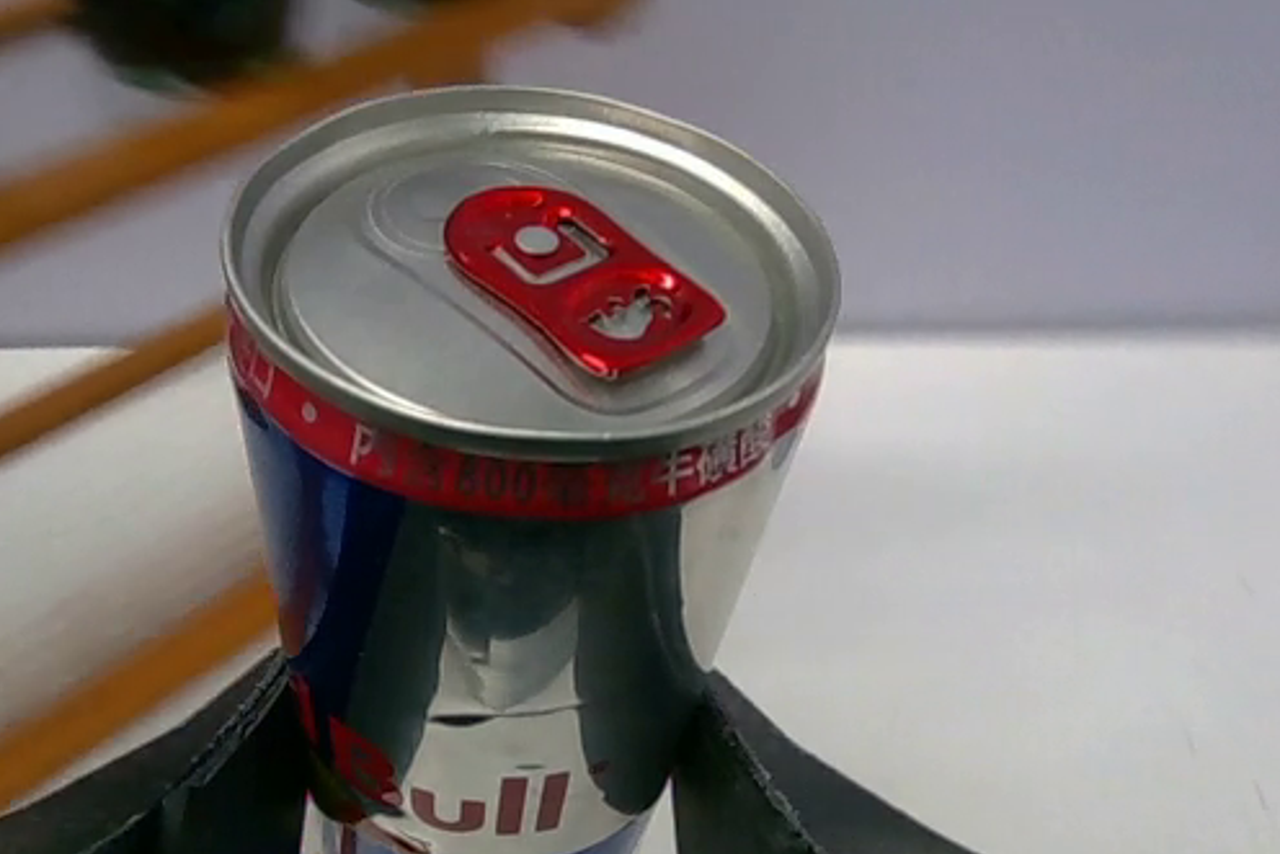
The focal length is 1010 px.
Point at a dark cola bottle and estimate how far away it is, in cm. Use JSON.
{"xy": [176, 9], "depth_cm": 25.2}
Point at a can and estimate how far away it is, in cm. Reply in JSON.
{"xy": [532, 313], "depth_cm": 7.5}
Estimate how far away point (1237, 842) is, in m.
0.460
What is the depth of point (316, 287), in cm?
7.7
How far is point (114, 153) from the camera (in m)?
0.244
